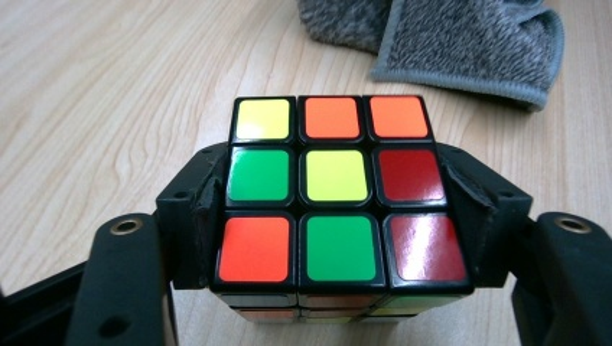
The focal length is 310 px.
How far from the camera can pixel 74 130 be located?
0.165 meters

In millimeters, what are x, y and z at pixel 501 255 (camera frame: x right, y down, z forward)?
(47, 20, 75)

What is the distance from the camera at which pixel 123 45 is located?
0.201m

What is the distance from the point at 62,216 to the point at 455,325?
168mm

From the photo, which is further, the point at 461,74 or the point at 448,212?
the point at 461,74

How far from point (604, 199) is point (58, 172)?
24.8 centimetres

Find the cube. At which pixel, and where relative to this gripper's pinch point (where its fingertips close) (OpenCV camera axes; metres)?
(335, 176), offset (-0.002, -0.001, -0.024)

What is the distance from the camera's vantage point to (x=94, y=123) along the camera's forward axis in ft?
0.549

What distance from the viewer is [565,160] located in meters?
0.142

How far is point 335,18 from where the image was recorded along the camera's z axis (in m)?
0.181

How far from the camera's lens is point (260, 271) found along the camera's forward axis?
7.3 centimetres

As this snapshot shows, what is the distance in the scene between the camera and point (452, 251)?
7.4cm

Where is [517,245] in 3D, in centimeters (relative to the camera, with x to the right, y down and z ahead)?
(4.9, 1.7, 7.2)

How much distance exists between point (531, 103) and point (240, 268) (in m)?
0.156

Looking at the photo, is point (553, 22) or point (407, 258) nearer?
point (407, 258)

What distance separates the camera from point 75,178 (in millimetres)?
150

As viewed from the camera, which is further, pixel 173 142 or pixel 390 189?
pixel 173 142

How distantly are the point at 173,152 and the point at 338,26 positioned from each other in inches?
4.57
